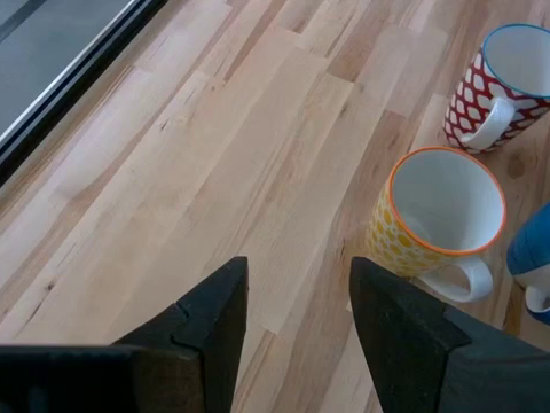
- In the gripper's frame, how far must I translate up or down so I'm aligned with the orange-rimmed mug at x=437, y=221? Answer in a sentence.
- The TCP, moving up or down in the tool frame to center on the orange-rimmed mug at x=437, y=221, needs to go 7.0 centimetres down.
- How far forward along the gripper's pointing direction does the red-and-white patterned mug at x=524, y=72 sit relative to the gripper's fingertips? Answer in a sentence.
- Depth-wise, along the approach, the red-and-white patterned mug at x=524, y=72 lies in front of the fingers by 26.5 centimetres.
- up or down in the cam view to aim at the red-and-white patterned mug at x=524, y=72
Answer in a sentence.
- In the wrist camera image, pointing straight at the red-and-white patterned mug at x=524, y=72 requires the gripper to move up.
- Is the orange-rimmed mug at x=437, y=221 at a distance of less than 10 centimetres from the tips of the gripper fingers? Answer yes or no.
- no
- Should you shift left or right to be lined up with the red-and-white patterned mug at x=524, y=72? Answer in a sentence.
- To line up with the red-and-white patterned mug at x=524, y=72, the gripper must shift right.
